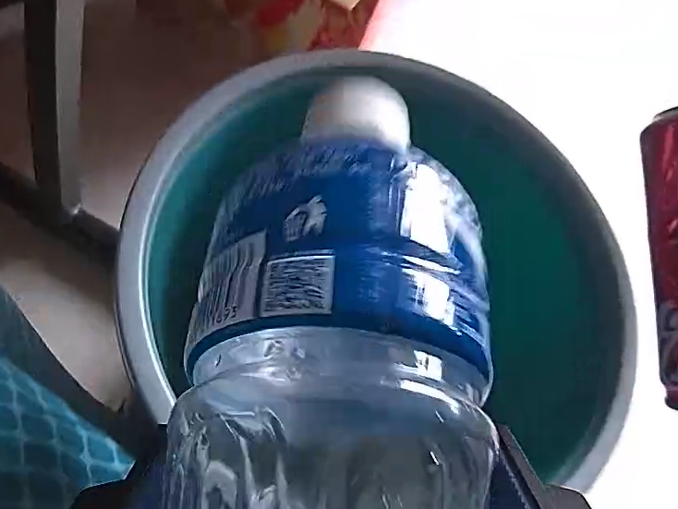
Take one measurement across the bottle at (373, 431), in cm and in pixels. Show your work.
Actual size ≈ 6.2 cm
Edge pixels: (167, 432), (494, 431)
Apparent size = √((494 − 167)² + (432 − 431)²) = 327 px
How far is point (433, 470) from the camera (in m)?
0.094
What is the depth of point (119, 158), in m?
0.671
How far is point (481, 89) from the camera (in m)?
0.267
